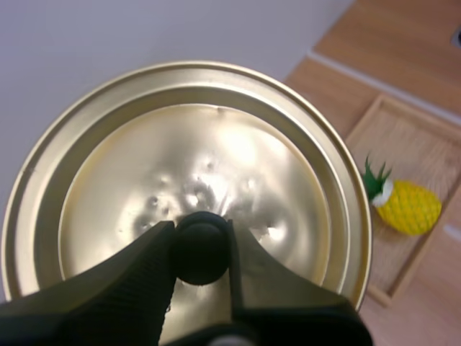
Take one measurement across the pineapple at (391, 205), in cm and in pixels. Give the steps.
Real size ≈ 5.4 cm
Endpoints: (383, 220), (406, 181)
Size in pixels = √((406 - 383)² + (220 - 181)²) = 45 px
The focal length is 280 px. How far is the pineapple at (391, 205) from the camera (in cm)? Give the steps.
Depth = focal length × real size / size in pixels = 280 × 5.4 / 45 = 33.6 cm
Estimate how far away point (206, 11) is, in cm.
27.0
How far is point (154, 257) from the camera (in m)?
0.097
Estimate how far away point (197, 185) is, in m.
0.151
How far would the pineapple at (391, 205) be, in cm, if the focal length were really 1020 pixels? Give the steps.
Depth = focal length × real size / size in pixels = 1020 × 5.4 / 45 = 122.4 cm
